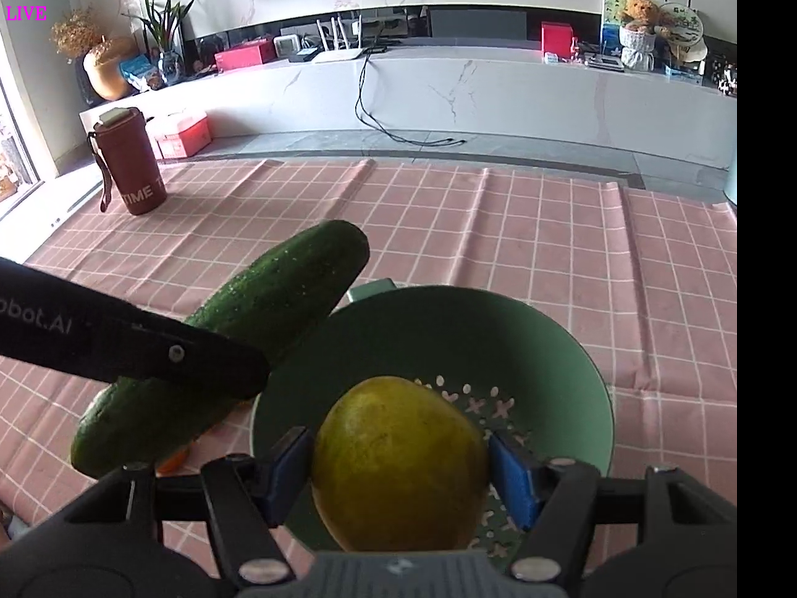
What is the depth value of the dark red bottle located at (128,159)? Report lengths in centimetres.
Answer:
60.6 centimeters
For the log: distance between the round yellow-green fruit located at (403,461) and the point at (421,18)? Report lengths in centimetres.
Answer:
205.3 centimeters
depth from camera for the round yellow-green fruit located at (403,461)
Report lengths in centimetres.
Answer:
11.0 centimeters
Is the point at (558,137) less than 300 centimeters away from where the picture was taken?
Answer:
yes
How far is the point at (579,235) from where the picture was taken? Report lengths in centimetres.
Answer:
46.9 centimeters
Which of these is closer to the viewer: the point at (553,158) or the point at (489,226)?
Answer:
the point at (489,226)
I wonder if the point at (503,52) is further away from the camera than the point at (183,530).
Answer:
yes
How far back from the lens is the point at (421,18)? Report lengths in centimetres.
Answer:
172.4 centimeters
